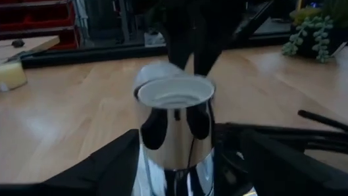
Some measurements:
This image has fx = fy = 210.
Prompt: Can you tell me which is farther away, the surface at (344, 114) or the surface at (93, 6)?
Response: The surface at (93, 6).

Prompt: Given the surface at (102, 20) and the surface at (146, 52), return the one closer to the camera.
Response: The surface at (146, 52).

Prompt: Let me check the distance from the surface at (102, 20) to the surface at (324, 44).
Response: Around 91.5 inches.

